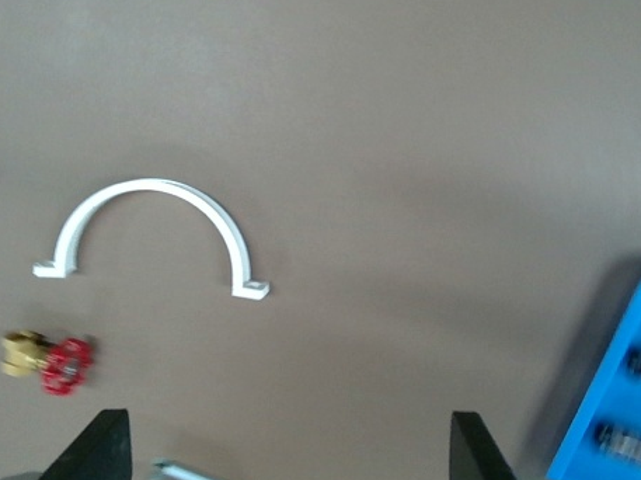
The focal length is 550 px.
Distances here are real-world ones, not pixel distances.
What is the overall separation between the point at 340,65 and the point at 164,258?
226 millimetres

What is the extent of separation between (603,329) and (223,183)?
365 mm

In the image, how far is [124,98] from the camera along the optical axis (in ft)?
1.491

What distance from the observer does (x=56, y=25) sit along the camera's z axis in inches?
17.44

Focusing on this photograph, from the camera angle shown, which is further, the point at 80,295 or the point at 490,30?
the point at 80,295

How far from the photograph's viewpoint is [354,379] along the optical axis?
1.653ft

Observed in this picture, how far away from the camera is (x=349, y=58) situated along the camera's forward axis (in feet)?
1.457

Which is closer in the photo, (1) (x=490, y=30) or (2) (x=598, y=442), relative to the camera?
(1) (x=490, y=30)

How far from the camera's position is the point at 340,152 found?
1.511 ft

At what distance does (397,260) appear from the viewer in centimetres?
47.9

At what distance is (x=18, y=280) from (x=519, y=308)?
45.2 cm

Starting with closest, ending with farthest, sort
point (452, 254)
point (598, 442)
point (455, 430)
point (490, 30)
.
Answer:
point (455, 430)
point (490, 30)
point (452, 254)
point (598, 442)

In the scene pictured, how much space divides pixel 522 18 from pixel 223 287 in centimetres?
33.8

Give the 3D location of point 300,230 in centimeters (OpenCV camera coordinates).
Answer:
(-1.7, -0.8, 47.5)

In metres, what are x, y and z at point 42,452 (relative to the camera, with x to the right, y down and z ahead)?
(-0.270, 0.206, 0.528)

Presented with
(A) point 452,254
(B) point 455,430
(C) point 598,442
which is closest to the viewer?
(B) point 455,430

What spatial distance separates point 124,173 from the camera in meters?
0.468

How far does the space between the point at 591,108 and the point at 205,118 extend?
32.3cm

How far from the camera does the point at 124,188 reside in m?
0.448

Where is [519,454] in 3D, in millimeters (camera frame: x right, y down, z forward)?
(190, 204, 517)

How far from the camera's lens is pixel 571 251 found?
1.556 ft

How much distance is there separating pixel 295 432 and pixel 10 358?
26.6cm
